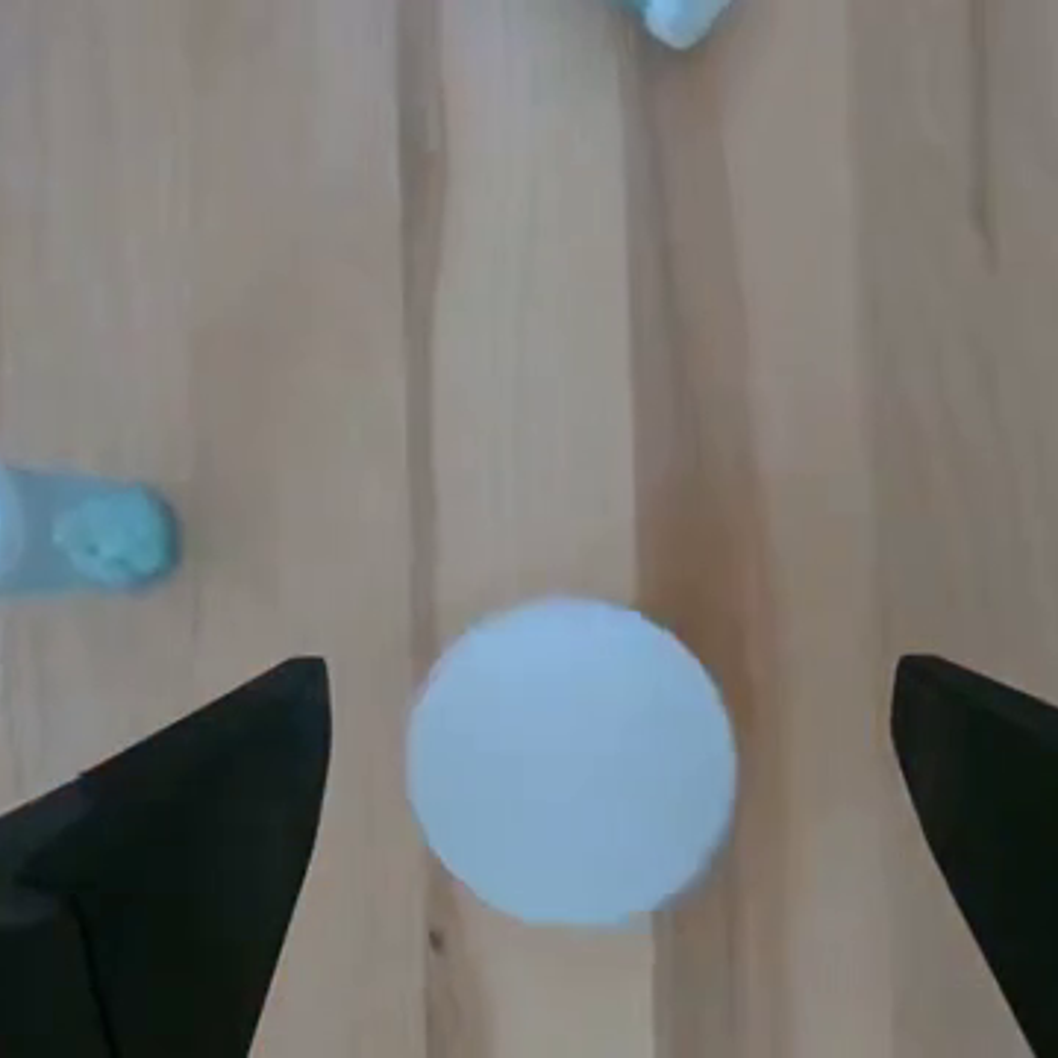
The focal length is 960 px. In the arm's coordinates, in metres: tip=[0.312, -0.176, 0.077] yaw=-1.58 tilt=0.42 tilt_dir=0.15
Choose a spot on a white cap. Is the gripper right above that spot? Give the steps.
White cap: pixel (571, 759)
Going straight down, the gripper lands at: (617, 686)
Error right in the image: about -0.006 m
Error up in the image: about -0.010 m
Image right, in the arm's axes = (cos(yaw), sin(yaw)) = (cos(-1.58), sin(-1.58)) = (-0.009, -1.000)
Image up, in the arm's axes = (-sin(yaw), cos(yaw)) = (1.000, -0.009)
Move = error right * image right + error up * image up = -0.006 * (-0.009, -1.000) + (-0.010) * (1.000, -0.009) = (-0.010, 0.006) m
Target = tip + move = (0.312, -0.176) + (-0.010, 0.006) = (0.302, -0.170) m
Distance to move = sqrt((-0.010)^2 + 0.006^2) = 0.012 m
Lined up (within 0.02 m)? 0.012 < 0.02, so yes
